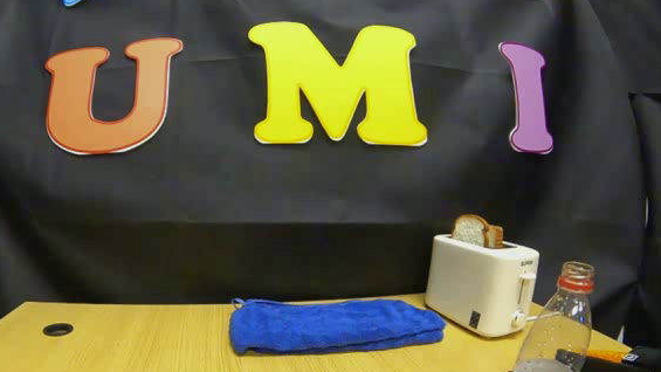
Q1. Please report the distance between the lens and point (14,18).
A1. 61 cm.

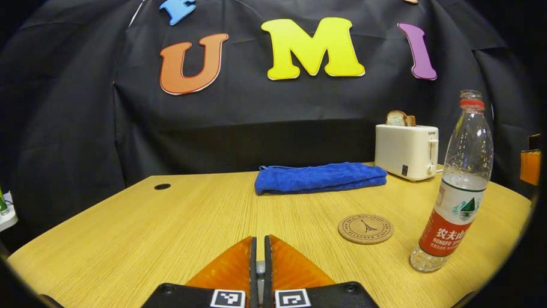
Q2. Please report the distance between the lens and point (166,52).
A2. 63 cm.

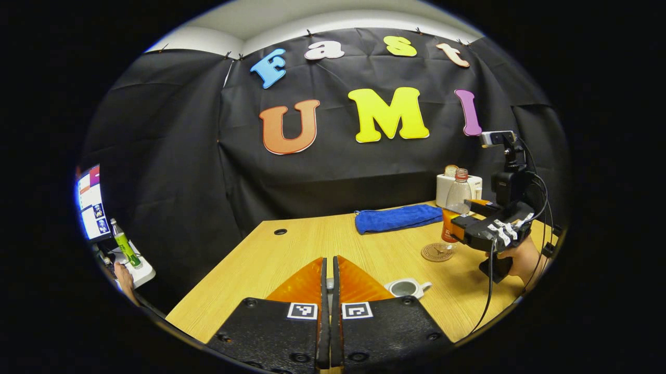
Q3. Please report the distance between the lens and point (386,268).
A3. 33 cm.

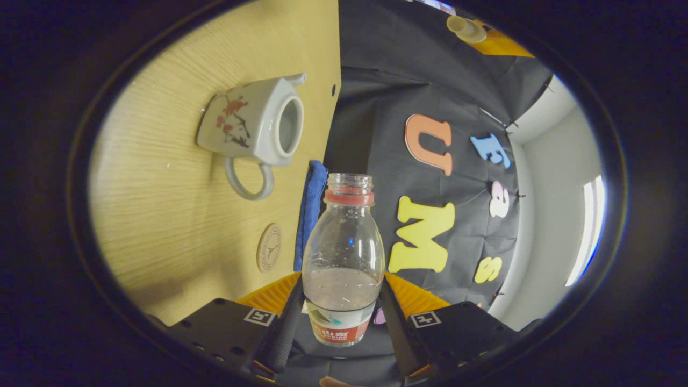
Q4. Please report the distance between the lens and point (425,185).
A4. 74 cm.

